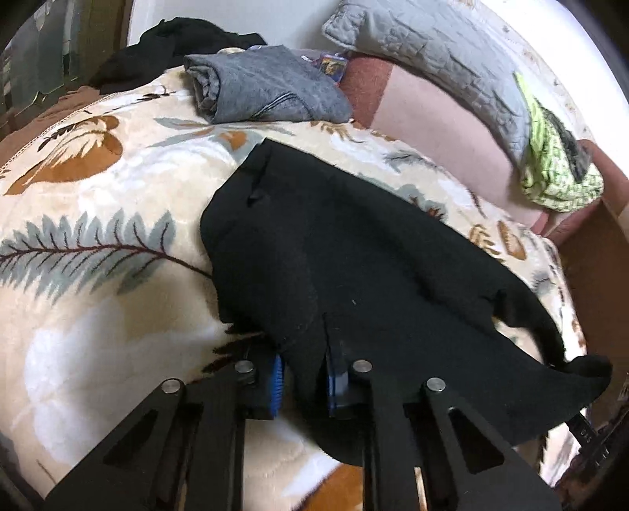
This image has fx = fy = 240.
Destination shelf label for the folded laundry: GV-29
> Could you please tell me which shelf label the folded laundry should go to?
The folded laundry should go to the shelf labelled GV-29.
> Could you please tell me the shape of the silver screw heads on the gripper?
Round
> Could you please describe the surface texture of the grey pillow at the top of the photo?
Quilted, with stitched lines
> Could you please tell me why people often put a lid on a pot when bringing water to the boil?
A lid traps heat and steam, so the water boils sooner and less energy is used.
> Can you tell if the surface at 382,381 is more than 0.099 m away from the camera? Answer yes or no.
no
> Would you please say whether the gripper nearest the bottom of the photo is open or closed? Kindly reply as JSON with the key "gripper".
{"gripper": "open"}
